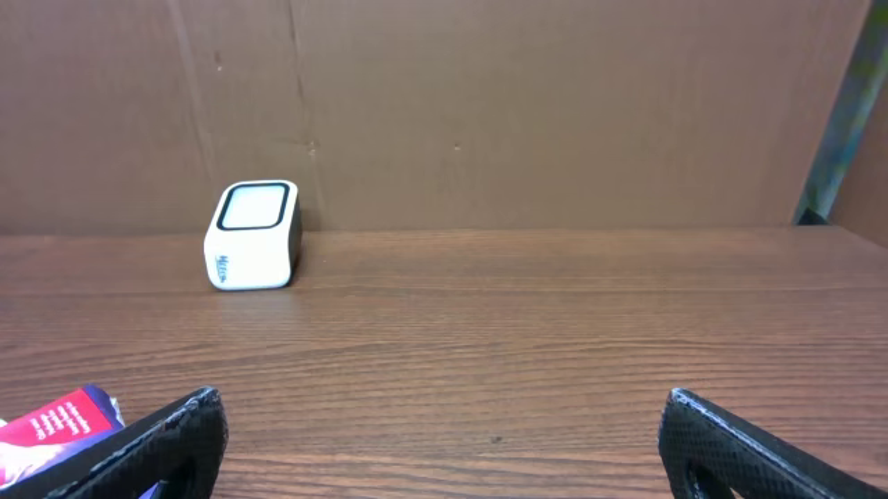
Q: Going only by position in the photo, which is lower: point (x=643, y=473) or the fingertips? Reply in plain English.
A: Point (x=643, y=473) is lower in the photo.
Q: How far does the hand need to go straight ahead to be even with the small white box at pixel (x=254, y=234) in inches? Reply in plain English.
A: 14.7 inches or so.
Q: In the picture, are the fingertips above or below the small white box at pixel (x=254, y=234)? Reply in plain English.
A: The fingertips appear below the small white box at pixel (x=254, y=234) in the picture.
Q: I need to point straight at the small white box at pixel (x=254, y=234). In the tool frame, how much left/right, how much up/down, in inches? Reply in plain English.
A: It's 8.0 inches to the left and 4.6 inches down in the gripper's frame.
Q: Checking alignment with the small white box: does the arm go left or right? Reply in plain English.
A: For the small white box, it's left.
